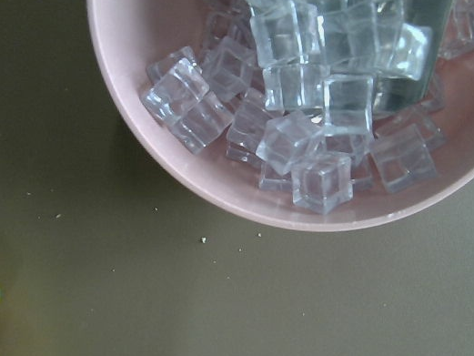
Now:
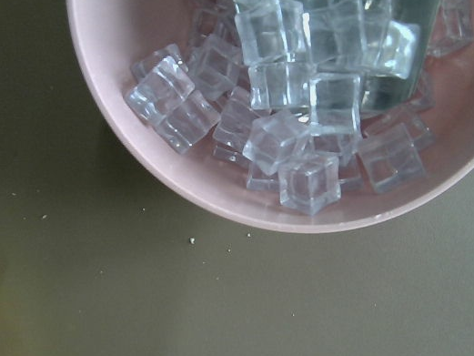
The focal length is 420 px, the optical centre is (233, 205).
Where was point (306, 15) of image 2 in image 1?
[320, 17]
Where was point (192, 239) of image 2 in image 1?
[204, 239]
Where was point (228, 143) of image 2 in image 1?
[241, 143]
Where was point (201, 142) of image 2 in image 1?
[214, 143]
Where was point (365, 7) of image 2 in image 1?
[378, 10]
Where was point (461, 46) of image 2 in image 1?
[472, 49]
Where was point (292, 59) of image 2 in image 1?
[305, 61]
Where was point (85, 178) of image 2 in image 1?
[98, 178]
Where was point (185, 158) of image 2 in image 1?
[199, 158]
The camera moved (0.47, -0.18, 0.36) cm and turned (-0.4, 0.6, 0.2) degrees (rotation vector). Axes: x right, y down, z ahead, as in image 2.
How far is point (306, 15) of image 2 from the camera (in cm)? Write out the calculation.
Same point in image 1: (320, 17)
Lens distortion: small
Without the rotation = (320, 17) rotated by (0.4, -0.6, -0.2) degrees = (315, 14)
Disparity in x = 315 - 306 = 9 px, too small to triangulate
Depth ≈ 18.4 cm
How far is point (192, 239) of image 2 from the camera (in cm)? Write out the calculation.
Same point in image 1: (204, 239)
Lens distortion: small
Without the rotation = (204, 239) rotated by (0.4, -0.6, -0.2) degrees = (200, 236)
Disparity in x = 200 - 192 = 8 px, too small to triangulate
Depth ≈ 28.1 cm
